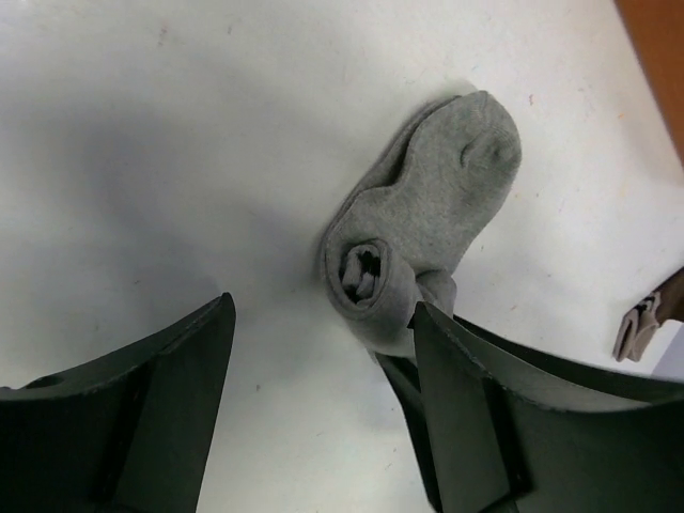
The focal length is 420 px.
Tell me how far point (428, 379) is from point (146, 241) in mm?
104

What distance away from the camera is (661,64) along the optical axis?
0.27 meters

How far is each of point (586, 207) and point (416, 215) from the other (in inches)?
7.49

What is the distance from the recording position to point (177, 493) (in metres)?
0.10

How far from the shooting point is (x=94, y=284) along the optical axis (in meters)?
0.14

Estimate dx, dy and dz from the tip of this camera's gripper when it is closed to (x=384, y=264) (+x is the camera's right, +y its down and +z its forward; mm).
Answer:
(24, -16, 22)

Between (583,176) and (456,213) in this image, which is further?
(583,176)

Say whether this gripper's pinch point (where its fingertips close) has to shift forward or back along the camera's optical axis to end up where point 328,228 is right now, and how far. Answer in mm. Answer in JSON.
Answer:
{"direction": "forward", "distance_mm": 36}

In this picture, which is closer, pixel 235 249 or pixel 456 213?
pixel 235 249

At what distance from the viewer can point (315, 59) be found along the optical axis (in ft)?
0.50

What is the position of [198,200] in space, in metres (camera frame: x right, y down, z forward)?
(-0.050, -0.021, 0.148)

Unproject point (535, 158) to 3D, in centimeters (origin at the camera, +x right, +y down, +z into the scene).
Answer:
(11.8, -6.1, 25.0)

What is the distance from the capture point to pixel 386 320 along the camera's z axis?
17.1 centimetres

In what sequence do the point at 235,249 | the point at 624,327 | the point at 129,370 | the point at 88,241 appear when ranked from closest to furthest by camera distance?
the point at 129,370 < the point at 88,241 < the point at 235,249 < the point at 624,327

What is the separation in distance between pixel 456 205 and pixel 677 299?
486mm

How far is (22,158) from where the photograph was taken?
116 mm

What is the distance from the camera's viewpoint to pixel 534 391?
7.1cm

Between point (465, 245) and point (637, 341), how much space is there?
1.245 ft

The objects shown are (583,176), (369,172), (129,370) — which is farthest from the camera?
(583,176)

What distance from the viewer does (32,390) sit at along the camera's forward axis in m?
0.07

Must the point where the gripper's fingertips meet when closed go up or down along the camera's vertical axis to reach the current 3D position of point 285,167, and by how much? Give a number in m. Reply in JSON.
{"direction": "up", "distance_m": 0.053}

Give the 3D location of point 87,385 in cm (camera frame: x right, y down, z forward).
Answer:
(-4.4, 2.2, 7.2)

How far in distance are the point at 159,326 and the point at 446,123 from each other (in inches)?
5.74

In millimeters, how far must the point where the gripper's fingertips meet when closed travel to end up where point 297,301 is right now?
44

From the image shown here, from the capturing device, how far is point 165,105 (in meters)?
0.13

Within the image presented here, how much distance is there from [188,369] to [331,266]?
0.09 metres
